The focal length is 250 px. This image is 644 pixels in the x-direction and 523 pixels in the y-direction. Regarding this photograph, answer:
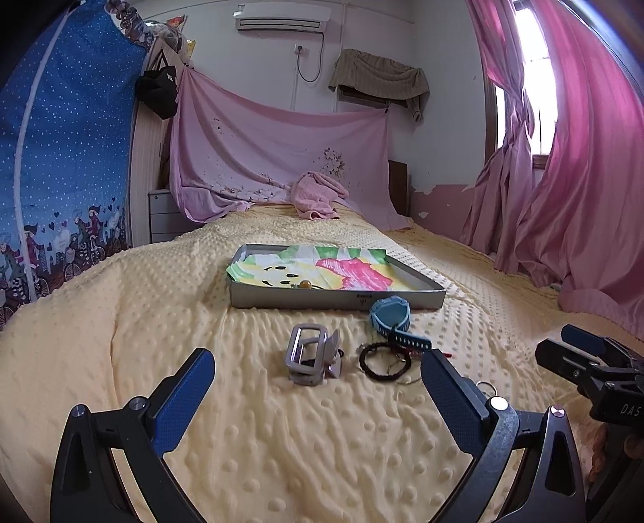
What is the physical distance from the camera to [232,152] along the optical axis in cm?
144.0

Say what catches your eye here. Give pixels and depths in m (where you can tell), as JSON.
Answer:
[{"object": "pink towel", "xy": [318, 195], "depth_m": 1.364}, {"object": "blue watch", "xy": [393, 316], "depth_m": 0.317}, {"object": "black hair tie", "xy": [382, 362]}, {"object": "yellow dotted bedspread", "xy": [161, 322], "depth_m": 0.241}, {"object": "amber bead", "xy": [305, 285]}, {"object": "blue fabric wardrobe", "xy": [60, 161]}]

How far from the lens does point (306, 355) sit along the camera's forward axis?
25.3cm

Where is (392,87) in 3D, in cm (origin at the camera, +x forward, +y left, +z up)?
(148.1, -59.7, 154.8)

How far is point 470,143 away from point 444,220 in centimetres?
56.4

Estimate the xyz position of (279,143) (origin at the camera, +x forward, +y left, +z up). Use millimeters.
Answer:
(1591, 285, 999)

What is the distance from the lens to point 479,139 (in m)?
1.054

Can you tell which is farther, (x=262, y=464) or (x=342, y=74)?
(x=342, y=74)

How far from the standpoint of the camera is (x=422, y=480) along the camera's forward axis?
122 mm

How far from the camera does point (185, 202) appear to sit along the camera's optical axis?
1.277 metres

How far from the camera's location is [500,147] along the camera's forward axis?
85.6 centimetres

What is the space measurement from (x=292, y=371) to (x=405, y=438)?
11.9 centimetres

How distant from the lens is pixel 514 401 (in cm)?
18.6

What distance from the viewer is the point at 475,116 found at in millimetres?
1031

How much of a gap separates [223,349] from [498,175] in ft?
4.211

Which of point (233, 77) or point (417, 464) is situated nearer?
point (417, 464)

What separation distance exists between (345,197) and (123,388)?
1487 millimetres

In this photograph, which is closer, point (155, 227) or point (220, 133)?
point (155, 227)
